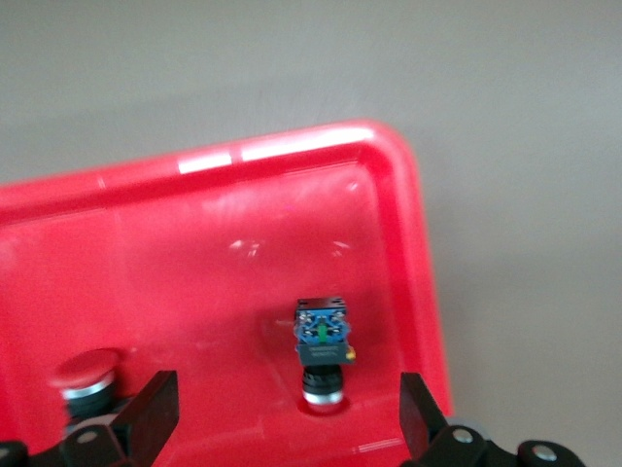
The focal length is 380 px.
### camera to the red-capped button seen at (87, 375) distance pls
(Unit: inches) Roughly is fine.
10 in

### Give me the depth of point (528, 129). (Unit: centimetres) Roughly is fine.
27 cm

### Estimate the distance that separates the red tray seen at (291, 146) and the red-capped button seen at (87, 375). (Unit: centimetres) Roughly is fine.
20 cm

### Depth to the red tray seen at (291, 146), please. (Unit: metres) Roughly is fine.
0.23 m

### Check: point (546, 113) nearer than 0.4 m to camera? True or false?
true

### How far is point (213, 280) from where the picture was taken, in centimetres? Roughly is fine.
27 cm

